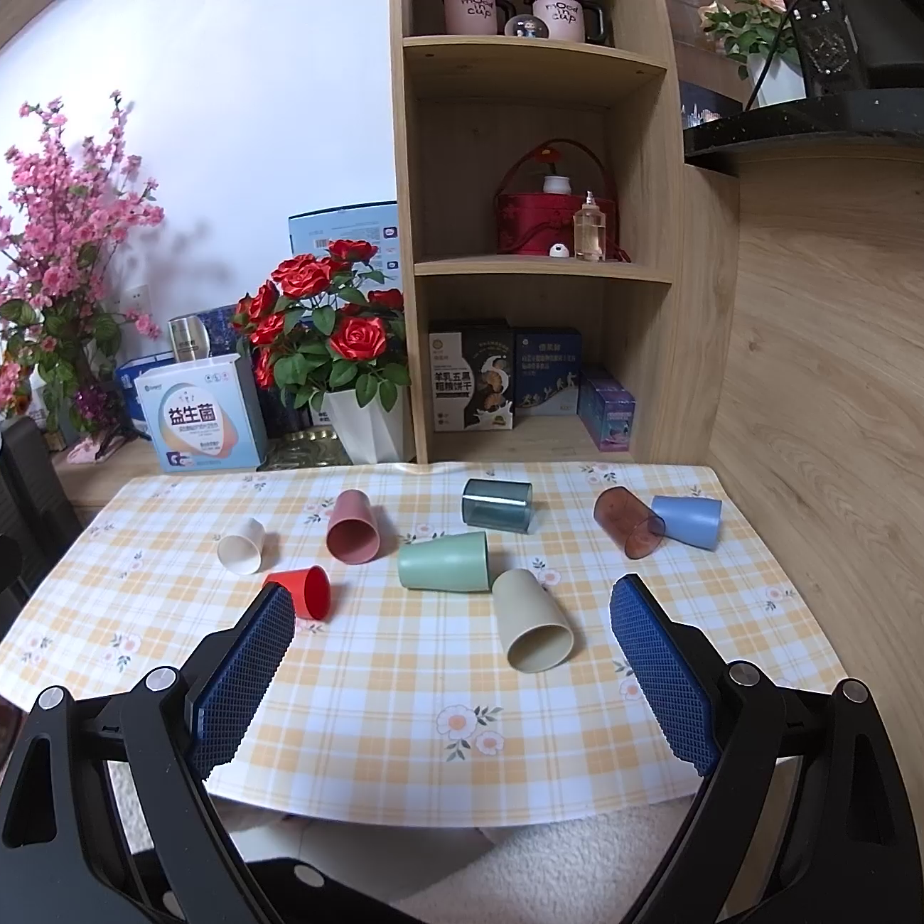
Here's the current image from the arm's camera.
(1) Compared to 30 mm, is the green cup at [449, 563] wider?
[A] Yes [B] No
Solution: [A] Yes
(2) Depth comparison between the blue cup at [690, 517] and the beige cup at [540, 646]: which is farther?
[A] the beige cup [B] the blue cup
Solution: [B] the blue cup
(3) In this picture, how far from the camera is the red cup at [307, 585]?
[A] 224 mm [B] 472 mm [C] 106 mm [D] 50 mm
Solution: [B] 472 mm
(4) What's the overall length of the green cup at [449, 563]?
[A] 104 mm [B] 47 mm [C] 10 mm [D] 22 mm
Solution: [A] 104 mm
(5) how far apart the blue cup at [690, 517] and the green cup at [449, 563]
[A] 719 mm [B] 1545 mm [C] 335 mm [D] 156 mm
Solution: [C] 335 mm
